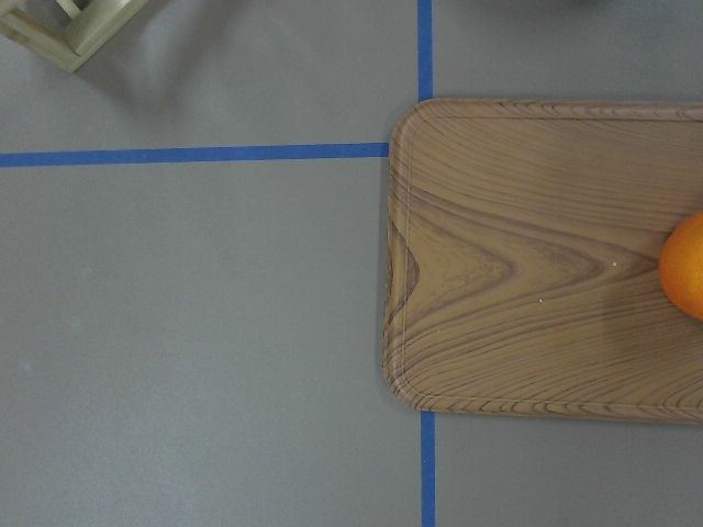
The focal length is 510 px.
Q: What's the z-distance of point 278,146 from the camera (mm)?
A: 364 mm
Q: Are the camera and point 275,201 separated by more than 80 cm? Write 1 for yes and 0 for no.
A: 0
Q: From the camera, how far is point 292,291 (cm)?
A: 36.9 cm
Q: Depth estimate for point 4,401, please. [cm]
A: 38.7 cm
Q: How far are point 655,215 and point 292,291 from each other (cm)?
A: 25.1 cm
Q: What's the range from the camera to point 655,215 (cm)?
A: 33.9 cm
